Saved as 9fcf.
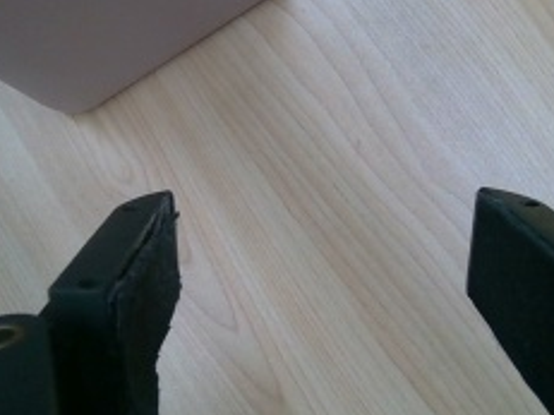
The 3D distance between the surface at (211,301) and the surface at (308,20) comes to 150mm.
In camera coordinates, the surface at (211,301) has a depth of 253mm.
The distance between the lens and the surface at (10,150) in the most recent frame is 263mm.
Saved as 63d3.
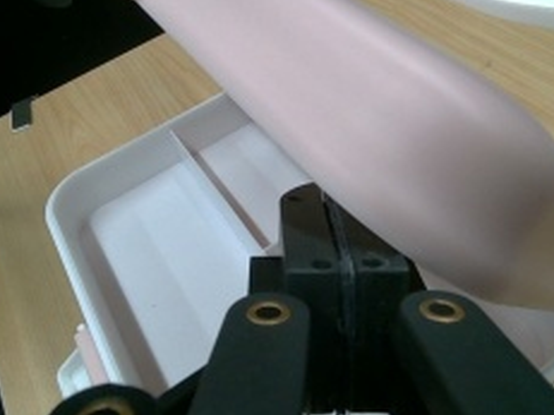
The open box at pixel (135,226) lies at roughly 283mm from the camera.
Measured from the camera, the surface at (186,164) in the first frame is 260mm away.
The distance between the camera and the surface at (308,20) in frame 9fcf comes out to 265mm.
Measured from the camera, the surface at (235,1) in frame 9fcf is 245mm away.
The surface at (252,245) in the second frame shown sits 241mm from the camera.
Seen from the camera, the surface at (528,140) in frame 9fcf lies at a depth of 256mm.
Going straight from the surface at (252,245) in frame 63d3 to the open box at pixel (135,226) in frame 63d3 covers 78mm.
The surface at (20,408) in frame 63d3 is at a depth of 343mm.
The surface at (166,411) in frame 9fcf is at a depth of 249mm.
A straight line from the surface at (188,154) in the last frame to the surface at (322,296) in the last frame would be 214mm long.
